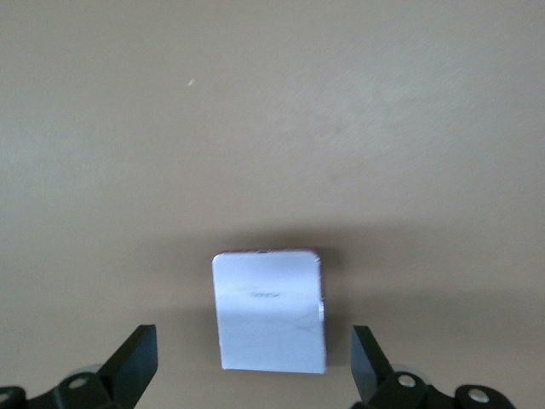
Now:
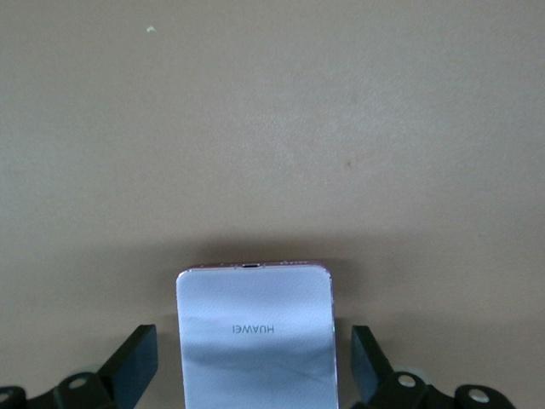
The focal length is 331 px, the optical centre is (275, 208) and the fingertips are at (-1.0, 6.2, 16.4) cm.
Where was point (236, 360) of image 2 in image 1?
[253, 315]
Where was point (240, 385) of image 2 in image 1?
[257, 333]
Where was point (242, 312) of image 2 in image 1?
[257, 283]
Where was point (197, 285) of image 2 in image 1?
[226, 265]
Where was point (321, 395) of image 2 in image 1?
[312, 341]
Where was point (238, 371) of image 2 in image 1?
[255, 323]
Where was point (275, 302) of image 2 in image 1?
[280, 277]
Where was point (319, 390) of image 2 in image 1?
[311, 338]
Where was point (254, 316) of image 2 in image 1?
[265, 286]
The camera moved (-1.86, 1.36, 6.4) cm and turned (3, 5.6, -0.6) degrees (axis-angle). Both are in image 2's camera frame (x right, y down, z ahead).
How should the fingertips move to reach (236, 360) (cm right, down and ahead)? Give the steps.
Match in image 1: (253, 315)
Lens distortion: small
Corrected for the turn = (253, 315) rotated by (-3, -5.6, 0.6) degrees = (218, 335)
Disparity in y = 335 - 360 = -25 px
Pixels from centre = 335 - 208 = 127 px
Depth = (focal length * move down - pixels from centre * move ahead) / disparity = (331 * 1.36 - 127 * 6.4) / (-25) = (450.16 - 812.8) / (-25) = -362.64 / (-25) = 14.5 cm
Right of the camera = (x - centre x) * depth / focal length = (236 - 275) * 14.5 / 331 = -1.7 cm
Down from the camera = (y - centre y) * depth / focal length = (360 - 208) * 14.5 / 331 = 6.7 cm
From the fingertips = (right, down, depth) - fingertips = (-1.7, 6.7, 14.5) - (-1.0, 6.2, 16.4) = (-0.7, 0.5, -1.9) cm
Between the fingers? yes
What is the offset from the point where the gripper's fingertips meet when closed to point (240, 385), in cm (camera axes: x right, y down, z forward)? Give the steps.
Match in image 1: (257, 333)
Lens distortion: small
Corrected for the turn = (257, 333) rotated by (-3, -5.6, 0.6) degrees = (222, 354)
Disparity in y = 354 - 385 = -31 px
Pixels from centre = 354 - 208 = 146 px
Depth = (focal length * move down - pixels from centre * move ahead) / disparity = (331 * 1.36 - 146 * 6.4) / (-31) = (450.16 - 934.4) / (-31) = -484.24 / (-31) = 15.6 cm
Right of the camera = (x - centre x) * depth / focal length = (240 - 275) * 15.6 / 331 = -1.6 cm
Down from the camera = (y - centre y) * depth / focal length = (385 - 208) * 15.6 / 331 = 8.3 cm
From the fingertips = (right, down, depth) - fingertips = (-1.6, 8.3, 15.6) - (-1.0, 6.2, 16.4) = (-0.6, 2.1, -0.8) cm
Between the fingers? no
